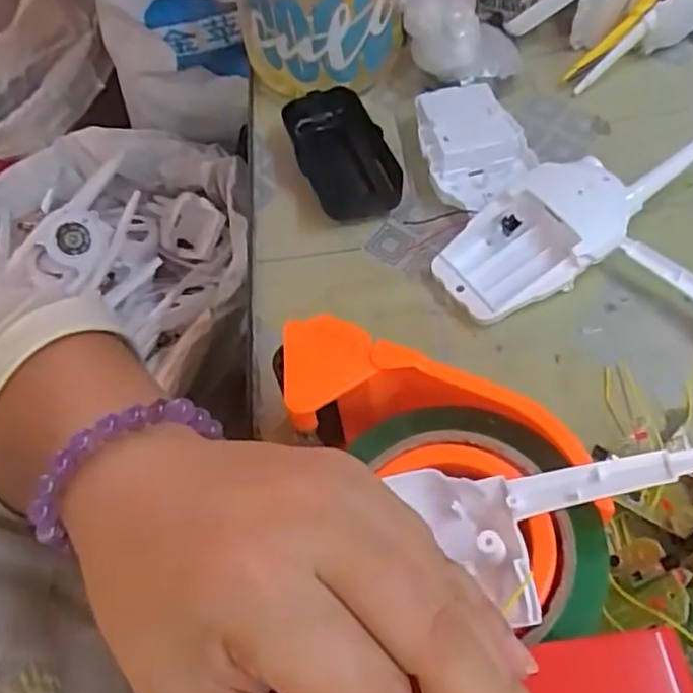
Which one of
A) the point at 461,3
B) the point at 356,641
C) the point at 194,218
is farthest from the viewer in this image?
the point at 194,218

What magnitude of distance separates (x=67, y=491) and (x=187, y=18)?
58.0cm

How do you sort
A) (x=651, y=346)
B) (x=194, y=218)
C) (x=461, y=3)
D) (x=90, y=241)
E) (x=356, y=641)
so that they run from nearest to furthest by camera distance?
(x=356, y=641), (x=651, y=346), (x=461, y=3), (x=90, y=241), (x=194, y=218)

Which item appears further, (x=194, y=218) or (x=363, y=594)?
(x=194, y=218)

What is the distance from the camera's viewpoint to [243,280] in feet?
1.915

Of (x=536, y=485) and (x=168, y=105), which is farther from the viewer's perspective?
(x=168, y=105)

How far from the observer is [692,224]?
0.391 metres

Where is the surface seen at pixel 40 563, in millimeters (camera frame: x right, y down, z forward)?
(-138, 98, 313)

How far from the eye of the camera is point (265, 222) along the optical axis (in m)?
0.417

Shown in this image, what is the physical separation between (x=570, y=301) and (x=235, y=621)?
0.274 m

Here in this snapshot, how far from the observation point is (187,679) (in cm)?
16.0

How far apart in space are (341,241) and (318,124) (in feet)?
0.346

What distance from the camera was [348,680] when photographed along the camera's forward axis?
14.3cm

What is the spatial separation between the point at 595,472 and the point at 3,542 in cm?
24.4

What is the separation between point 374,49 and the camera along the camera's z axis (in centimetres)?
45.8

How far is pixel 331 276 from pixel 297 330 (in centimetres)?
11.6

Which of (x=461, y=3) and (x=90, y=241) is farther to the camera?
(x=90, y=241)

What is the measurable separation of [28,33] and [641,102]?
89.3 cm

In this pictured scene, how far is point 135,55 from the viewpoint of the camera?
0.715 metres

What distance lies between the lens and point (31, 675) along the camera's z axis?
0.267 m

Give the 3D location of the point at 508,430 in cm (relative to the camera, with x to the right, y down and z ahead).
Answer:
(6.2, 3.2, 26.1)

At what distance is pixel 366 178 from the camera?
436mm

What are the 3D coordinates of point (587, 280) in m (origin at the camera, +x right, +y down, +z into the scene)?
(0.131, -0.036, 0.368)
